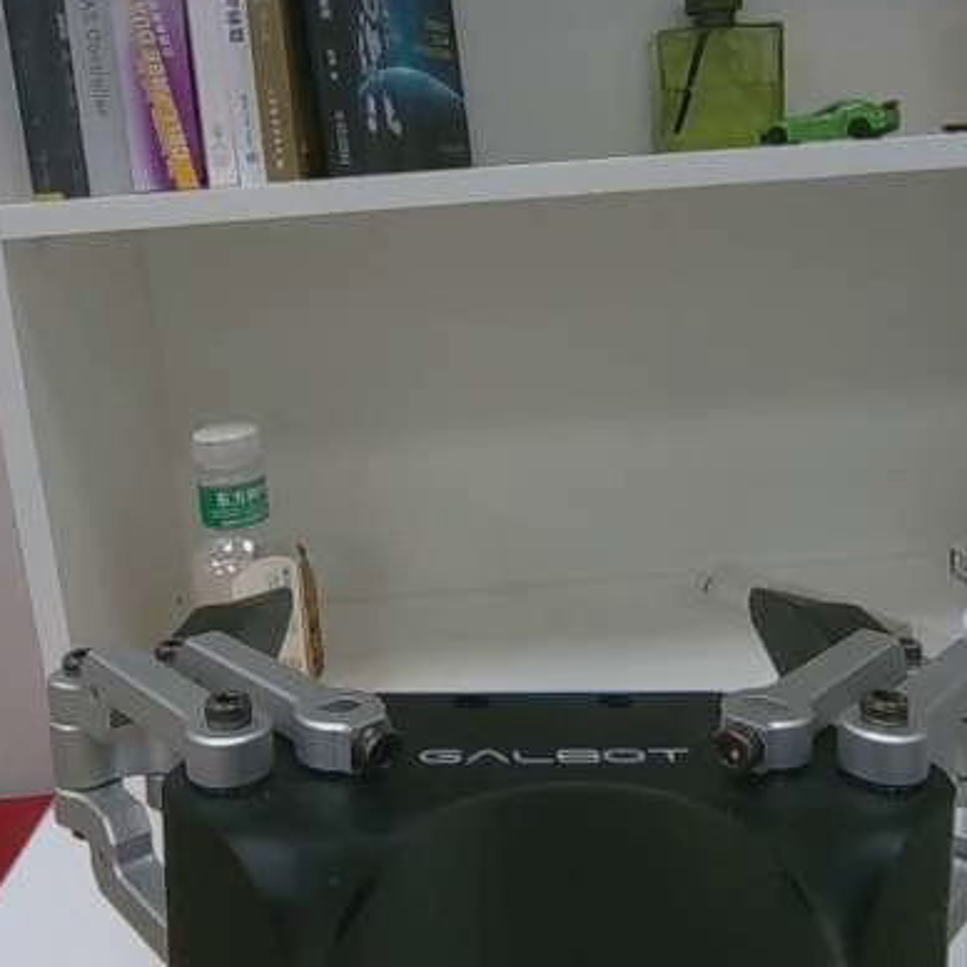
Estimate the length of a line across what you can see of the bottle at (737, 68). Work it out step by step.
Real span ≈ 9.2 cm
Edges: (654, 68), (783, 68)
Span in the image = 783 - 654 = 129 px
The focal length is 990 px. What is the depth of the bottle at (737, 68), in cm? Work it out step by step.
Distance = focal length * real span / span in the image = 990 * 9.2 / 129 = 70.6 cm
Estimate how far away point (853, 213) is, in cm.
76.3
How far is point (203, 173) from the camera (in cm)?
57.4
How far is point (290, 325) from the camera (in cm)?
77.2
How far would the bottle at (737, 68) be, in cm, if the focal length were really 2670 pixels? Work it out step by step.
Distance = focal length * real span / span in the image = 2670 * 9.2 / 129 = 190.4 cm
